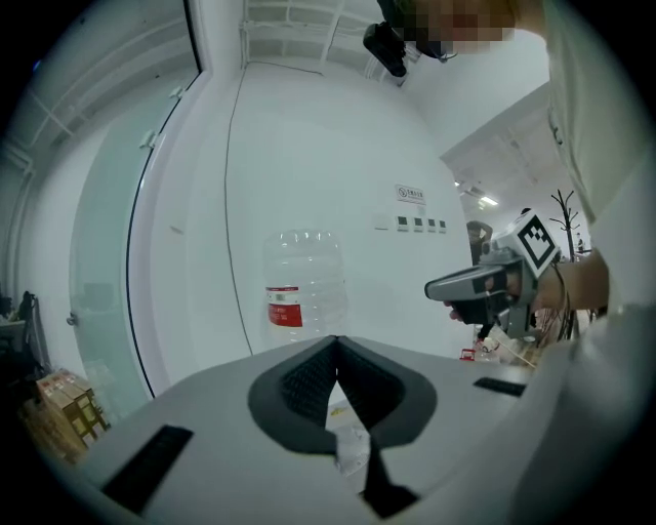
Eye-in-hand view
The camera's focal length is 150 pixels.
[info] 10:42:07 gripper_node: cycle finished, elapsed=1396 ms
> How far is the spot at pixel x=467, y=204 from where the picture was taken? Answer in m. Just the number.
3.274
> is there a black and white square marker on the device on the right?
yes, there is
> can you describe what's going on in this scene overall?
it's a wide fisheye view of a white room, with dark gripper jaws in front and a large clear plastic jug with a red and white label against the wall. a person on the right is holding a grey device with a square marker on it. there's a frosted glass door and some cardboard boxes on the left.
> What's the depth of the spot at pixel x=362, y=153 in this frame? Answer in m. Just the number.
0.844
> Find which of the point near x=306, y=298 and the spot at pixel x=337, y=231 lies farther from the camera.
spot at pixel x=337, y=231
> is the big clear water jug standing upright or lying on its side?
it looks like it's upright.
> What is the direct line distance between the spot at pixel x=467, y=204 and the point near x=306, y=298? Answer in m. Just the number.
5.126
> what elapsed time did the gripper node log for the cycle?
the log gives an elapsed time of 1396 ms.
